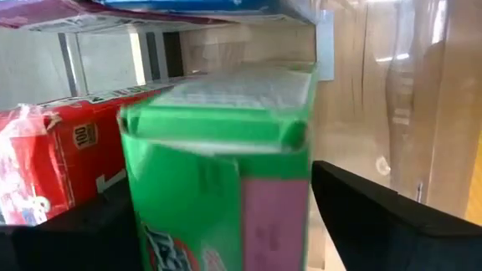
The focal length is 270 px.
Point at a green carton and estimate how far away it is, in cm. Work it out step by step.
Location: (223, 178)
Opposite edges: (126, 166), (310, 166)
Span in the image = 310 - 126 = 184 px
Actual span ≈ 3.8 cm
Depth = focal length · actual span / span in the image = 270 · 3.8 / 184 = 5.6 cm
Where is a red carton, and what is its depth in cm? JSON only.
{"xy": [38, 162], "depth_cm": 6.8}
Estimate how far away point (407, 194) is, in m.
0.155
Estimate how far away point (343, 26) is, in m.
0.145
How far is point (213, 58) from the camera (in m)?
0.179
